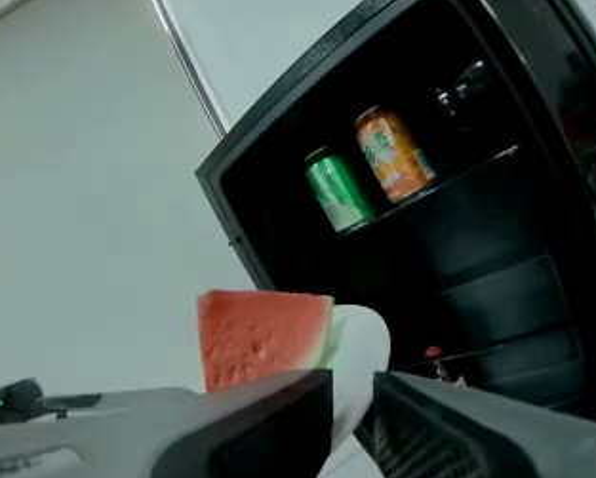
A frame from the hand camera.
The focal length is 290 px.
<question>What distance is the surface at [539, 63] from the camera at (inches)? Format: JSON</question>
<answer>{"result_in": 4.4}</answer>
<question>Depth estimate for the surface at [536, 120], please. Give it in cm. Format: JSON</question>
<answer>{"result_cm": 14.6}</answer>
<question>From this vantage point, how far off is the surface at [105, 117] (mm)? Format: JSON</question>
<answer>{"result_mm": 904}</answer>
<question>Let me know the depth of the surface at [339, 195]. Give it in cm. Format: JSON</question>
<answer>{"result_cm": 36.1}</answer>
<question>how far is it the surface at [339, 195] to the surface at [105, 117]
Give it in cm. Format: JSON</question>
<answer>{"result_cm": 98.7}</answer>
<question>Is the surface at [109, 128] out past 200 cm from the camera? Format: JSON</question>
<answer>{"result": false}</answer>
